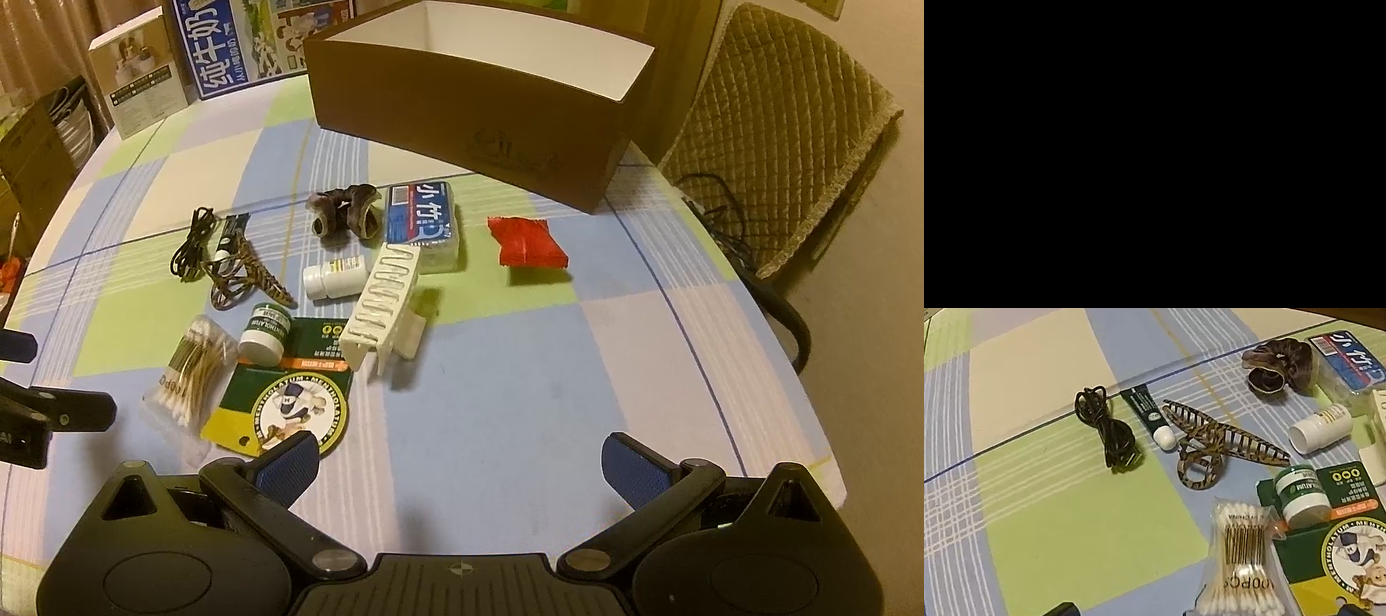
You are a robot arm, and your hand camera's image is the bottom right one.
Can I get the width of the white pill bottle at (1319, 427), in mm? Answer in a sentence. The real width of the white pill bottle at (1319, 427) is roughly 28 mm.
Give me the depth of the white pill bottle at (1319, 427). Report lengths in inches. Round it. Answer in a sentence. In camera coordinates, the white pill bottle at (1319, 427) has a depth of 11 in.
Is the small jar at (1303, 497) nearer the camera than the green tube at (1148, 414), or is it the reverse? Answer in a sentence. The nearer to the camera, of the small jar at (1303, 497) and the green tube at (1148, 414), is the small jar.
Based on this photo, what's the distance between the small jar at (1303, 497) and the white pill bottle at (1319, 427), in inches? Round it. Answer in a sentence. Measured in 3D, the distance from the small jar at (1303, 497) to the white pill bottle at (1319, 427) is 3 in.
